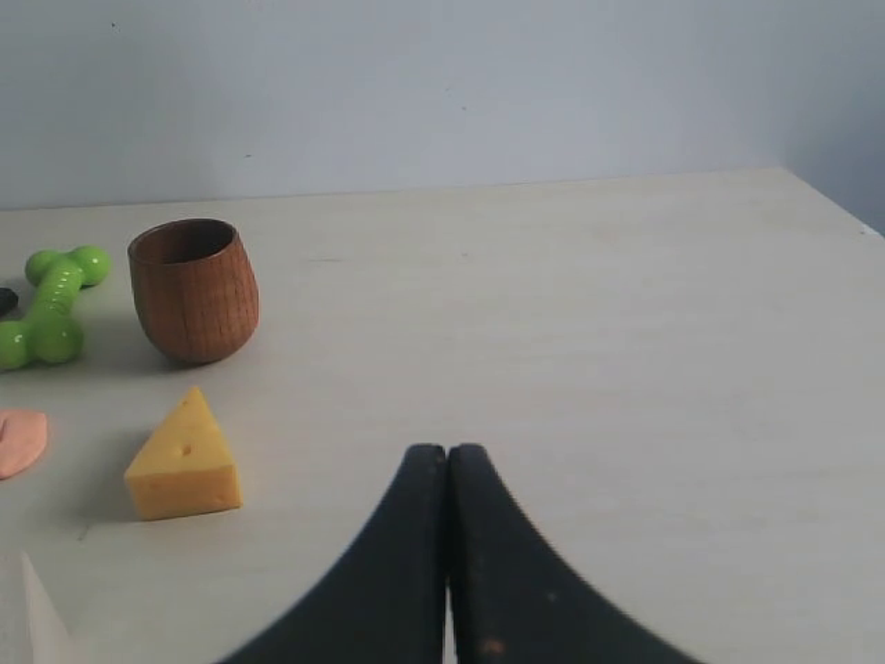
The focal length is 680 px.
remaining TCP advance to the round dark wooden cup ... 27.1 centimetres.
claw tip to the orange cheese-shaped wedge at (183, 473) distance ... 22.7 centimetres.
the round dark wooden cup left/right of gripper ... Left.
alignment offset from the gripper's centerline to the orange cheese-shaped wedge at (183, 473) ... 11.6 centimetres to the left, then 10.5 centimetres down.
